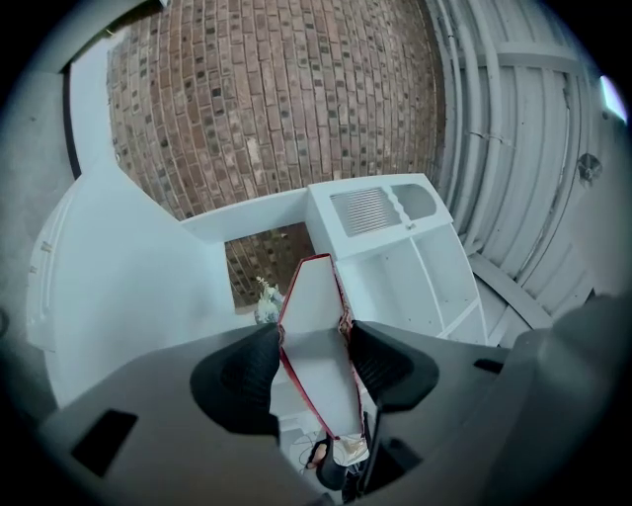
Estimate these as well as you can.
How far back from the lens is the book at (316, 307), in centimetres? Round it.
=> 10 centimetres
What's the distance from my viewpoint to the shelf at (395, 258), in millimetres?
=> 665 millimetres
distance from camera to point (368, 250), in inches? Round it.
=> 20 inches
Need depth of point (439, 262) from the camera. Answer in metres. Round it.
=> 0.72 metres
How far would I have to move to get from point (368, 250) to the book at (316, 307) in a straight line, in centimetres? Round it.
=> 45 centimetres
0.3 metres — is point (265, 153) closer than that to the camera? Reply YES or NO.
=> NO
